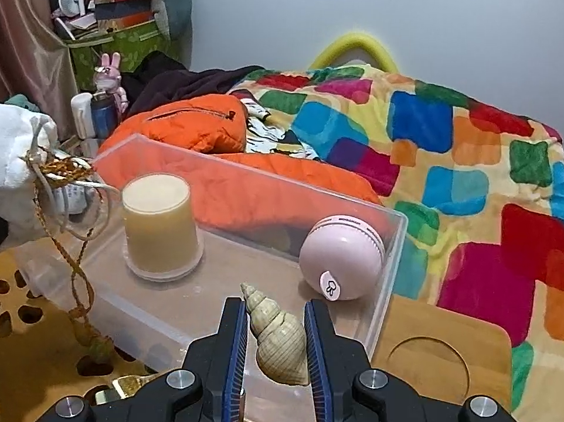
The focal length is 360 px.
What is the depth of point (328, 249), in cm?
24.8
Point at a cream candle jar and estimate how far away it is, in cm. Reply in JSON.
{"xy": [160, 231], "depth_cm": 25.2}
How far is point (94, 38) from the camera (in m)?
1.429
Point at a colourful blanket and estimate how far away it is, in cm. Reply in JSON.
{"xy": [483, 196], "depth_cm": 55.2}
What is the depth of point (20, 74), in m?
1.432
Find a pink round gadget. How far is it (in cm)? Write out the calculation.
Pixel: (342, 257)
Edge pixels: (341, 215), (341, 301)
Size in pixels = 301 - 215 = 86 px
Actual size ~ 6.2 cm
Distance from the camera = focal length * actual size / size in pixels = 360 * 6.2 / 86 = 26.0 cm
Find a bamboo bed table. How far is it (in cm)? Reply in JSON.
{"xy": [448, 360], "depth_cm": 24.0}
